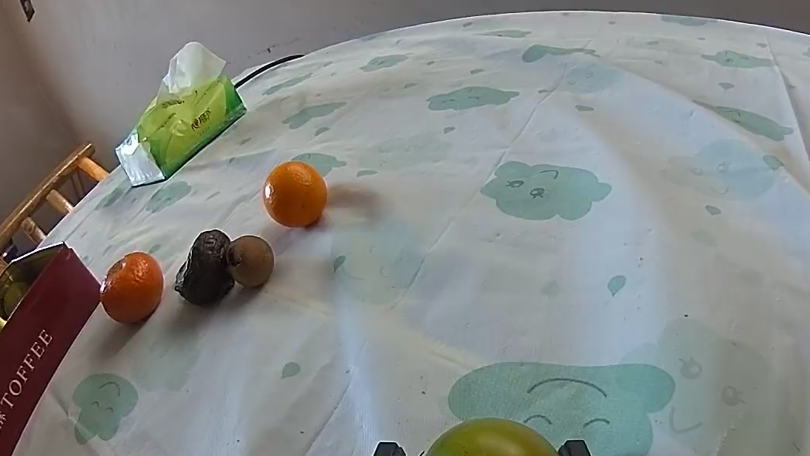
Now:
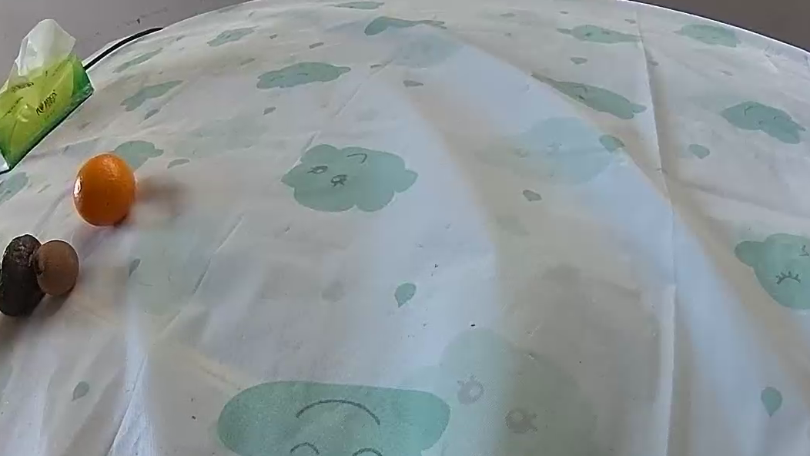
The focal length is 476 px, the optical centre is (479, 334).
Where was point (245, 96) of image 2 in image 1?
[420, 117]
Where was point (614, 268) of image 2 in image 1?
[790, 271]
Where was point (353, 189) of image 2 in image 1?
[552, 201]
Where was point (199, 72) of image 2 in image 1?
[363, 94]
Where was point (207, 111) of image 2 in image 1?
[384, 129]
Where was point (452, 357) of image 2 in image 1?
[667, 342]
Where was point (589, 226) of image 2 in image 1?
[765, 236]
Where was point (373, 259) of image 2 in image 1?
[585, 261]
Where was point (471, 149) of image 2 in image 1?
[653, 167]
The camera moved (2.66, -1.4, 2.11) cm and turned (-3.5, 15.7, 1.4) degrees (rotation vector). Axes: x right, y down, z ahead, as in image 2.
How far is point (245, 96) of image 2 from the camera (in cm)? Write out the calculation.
Same point in image 1: (420, 117)
Lens distortion: too large to triangulate
Depth ≈ 25.2 cm
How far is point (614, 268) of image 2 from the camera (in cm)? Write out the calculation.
Same point in image 1: (790, 271)
Lens distortion: too large to triangulate
Depth ≈ 15.3 cm
